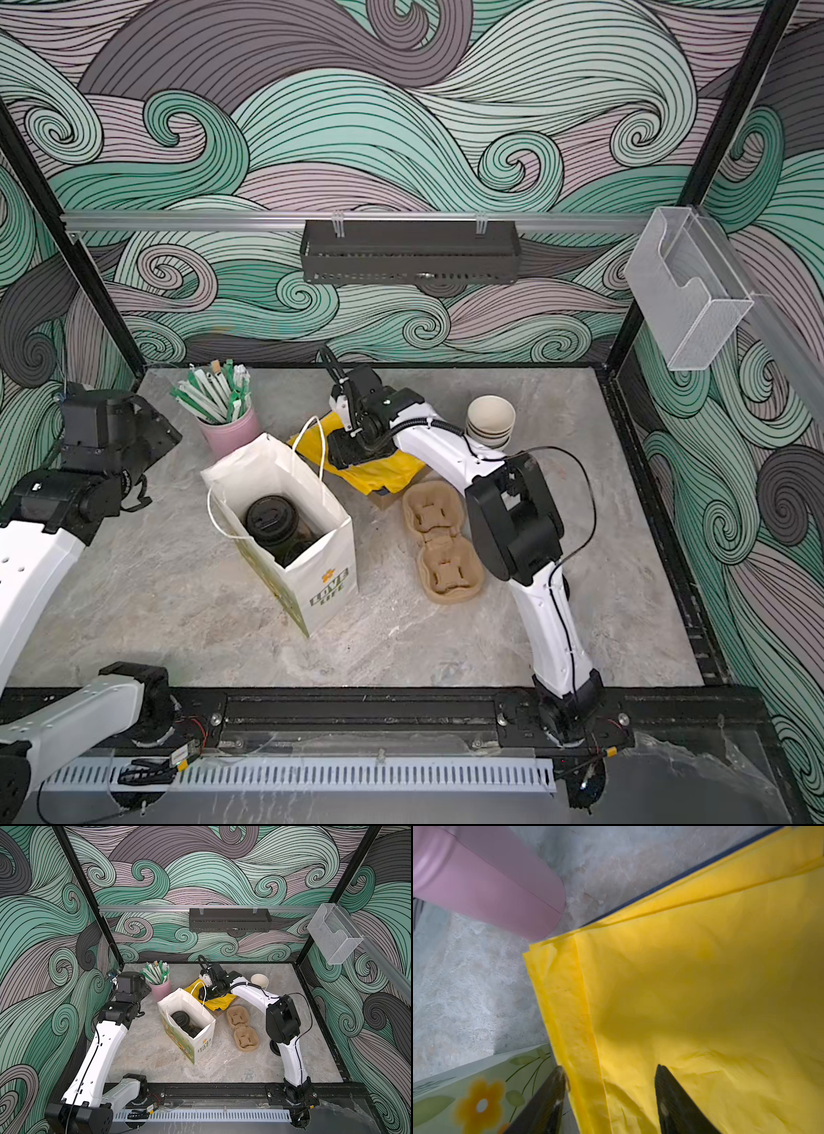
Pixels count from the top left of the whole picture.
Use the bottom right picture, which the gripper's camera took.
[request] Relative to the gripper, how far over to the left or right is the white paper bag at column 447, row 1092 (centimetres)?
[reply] From here, 11.8 cm left.
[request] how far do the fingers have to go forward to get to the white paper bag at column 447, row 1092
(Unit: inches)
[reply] About 0.7 in.
